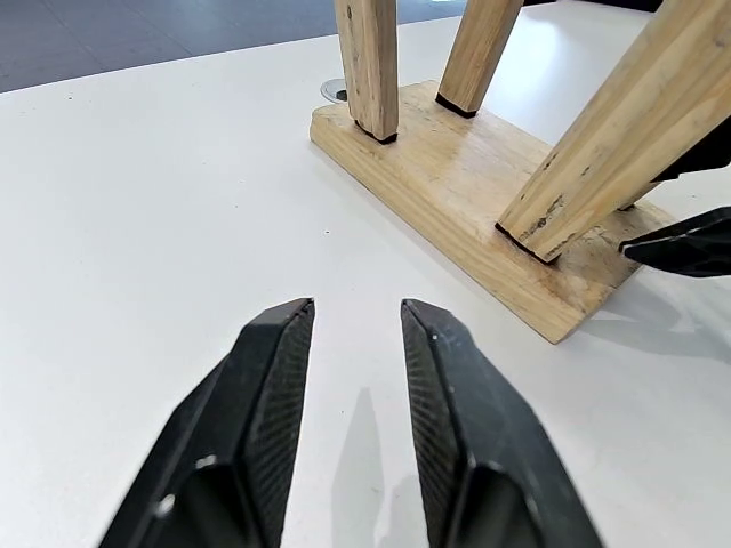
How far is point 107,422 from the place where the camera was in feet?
0.47

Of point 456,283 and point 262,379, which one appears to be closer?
point 262,379

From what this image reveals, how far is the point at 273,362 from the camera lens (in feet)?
0.22

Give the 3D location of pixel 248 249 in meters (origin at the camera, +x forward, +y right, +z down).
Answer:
(0.213, -0.072, -0.026)

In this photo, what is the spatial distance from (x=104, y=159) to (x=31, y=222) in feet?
0.23

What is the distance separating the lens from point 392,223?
24.4cm

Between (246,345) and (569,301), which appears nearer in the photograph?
(246,345)

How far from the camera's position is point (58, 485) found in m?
0.13

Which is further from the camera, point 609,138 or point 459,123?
point 459,123

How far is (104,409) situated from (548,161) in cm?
23.3

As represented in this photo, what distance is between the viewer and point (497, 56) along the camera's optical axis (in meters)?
0.26

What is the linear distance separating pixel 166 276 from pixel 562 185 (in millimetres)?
214

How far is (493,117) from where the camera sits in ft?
1.00

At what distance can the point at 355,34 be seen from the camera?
0.695 ft

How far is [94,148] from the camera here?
25.6 cm

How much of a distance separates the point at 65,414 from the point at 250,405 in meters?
0.14

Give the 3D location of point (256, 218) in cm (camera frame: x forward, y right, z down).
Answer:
(23.1, -7.2, -4.9)
